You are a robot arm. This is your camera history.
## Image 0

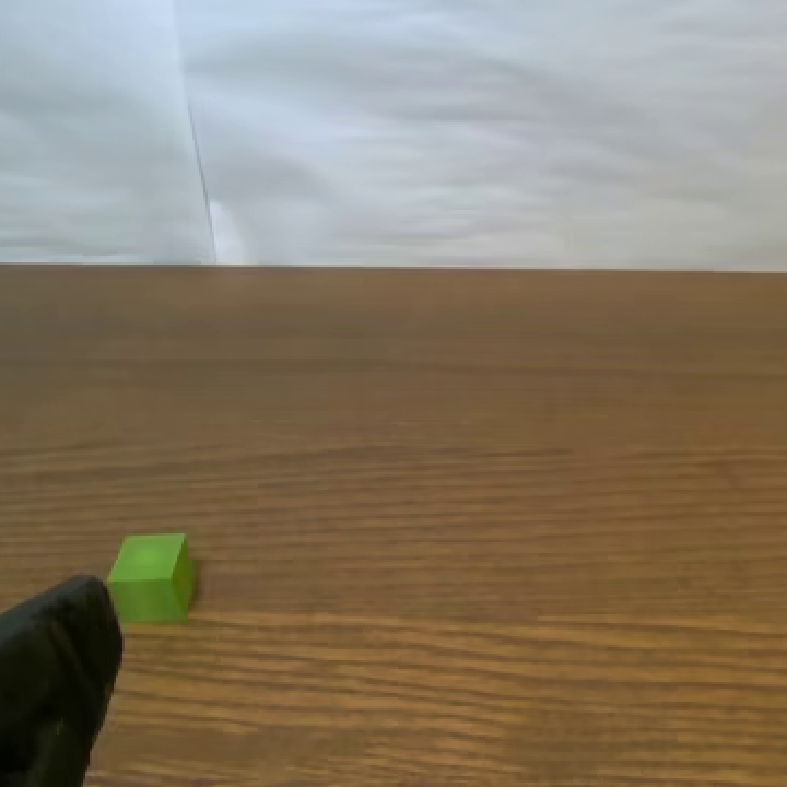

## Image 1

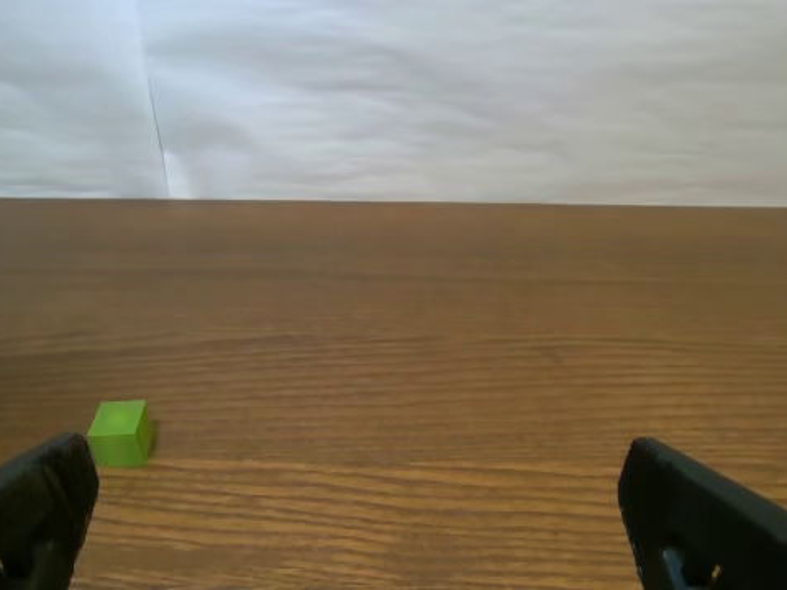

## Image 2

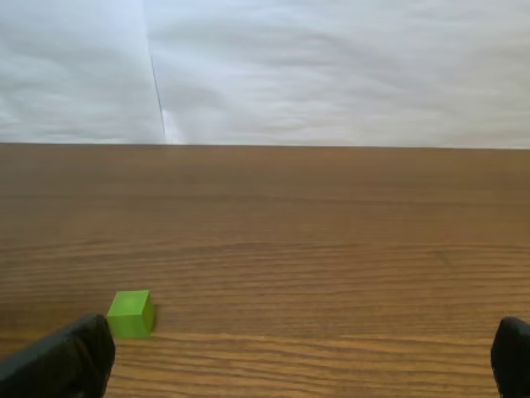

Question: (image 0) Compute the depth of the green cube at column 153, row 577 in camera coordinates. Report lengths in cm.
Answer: 29.4 cm

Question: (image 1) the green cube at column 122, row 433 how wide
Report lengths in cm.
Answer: 3.5 cm

